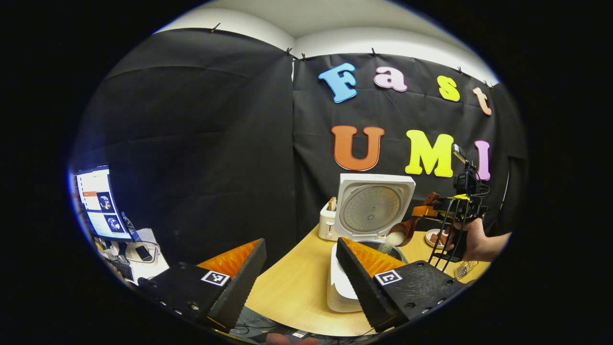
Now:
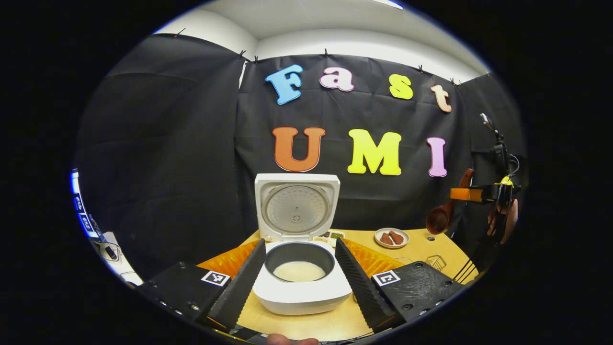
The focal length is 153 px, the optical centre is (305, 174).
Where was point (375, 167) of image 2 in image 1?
[430, 169]
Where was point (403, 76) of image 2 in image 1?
[449, 78]
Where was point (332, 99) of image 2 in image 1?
[388, 99]
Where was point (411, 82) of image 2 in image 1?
[456, 83]
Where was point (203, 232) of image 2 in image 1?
[257, 228]
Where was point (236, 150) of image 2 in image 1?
[295, 148]
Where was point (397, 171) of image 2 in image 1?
[449, 173]
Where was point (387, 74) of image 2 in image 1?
[435, 75]
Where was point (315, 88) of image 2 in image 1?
[370, 87]
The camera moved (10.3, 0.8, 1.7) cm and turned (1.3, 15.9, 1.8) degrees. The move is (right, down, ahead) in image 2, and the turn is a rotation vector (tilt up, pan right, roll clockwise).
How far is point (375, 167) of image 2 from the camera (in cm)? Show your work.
Match in image 1: (430, 169)
Lens distortion: too large to triangulate
Estimated depth ≈ 82.8 cm
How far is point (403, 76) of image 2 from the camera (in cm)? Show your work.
Match in image 1: (449, 78)
Lens distortion: too large to triangulate
Estimated depth ≈ 68.2 cm
